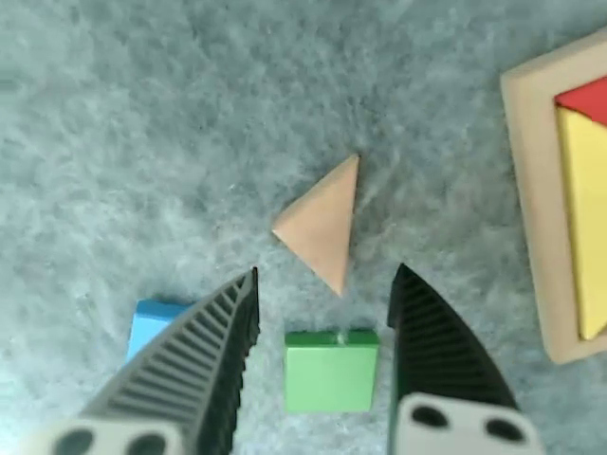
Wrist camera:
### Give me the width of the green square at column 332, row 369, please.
approx. 3.4 centimetres

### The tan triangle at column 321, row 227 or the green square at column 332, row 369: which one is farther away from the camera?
the green square

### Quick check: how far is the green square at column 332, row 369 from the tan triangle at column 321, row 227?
approx. 6.1 centimetres

